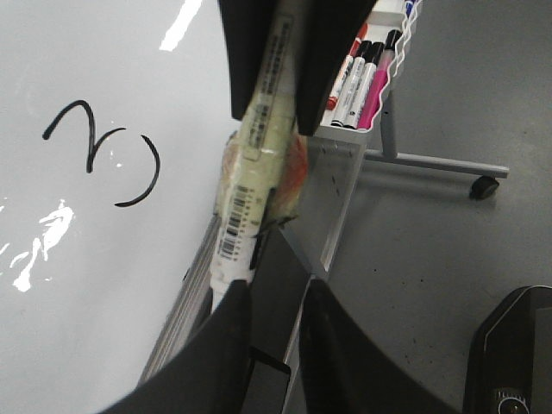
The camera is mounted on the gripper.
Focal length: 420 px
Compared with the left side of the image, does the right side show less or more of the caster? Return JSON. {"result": "more"}
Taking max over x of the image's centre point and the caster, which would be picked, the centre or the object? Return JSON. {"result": "the object"}
